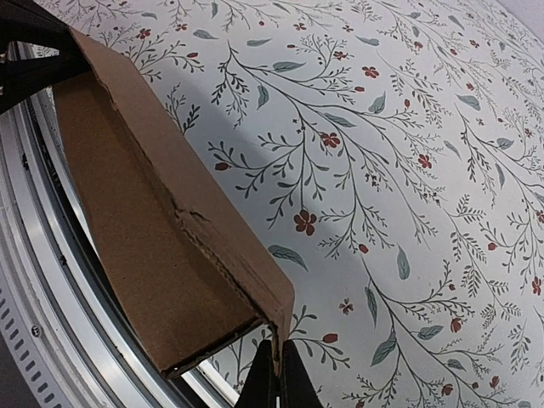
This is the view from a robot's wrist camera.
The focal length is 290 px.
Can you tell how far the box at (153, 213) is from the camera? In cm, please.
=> 10.5 centimeters.
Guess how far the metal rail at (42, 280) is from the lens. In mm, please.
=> 193 millimeters.
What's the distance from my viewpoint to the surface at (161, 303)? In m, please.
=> 0.092 meters.
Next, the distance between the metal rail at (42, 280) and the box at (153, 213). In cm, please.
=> 19.1 centimeters.
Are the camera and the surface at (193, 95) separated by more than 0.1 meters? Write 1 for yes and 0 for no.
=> 1
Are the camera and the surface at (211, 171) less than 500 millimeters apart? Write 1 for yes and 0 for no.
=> 1
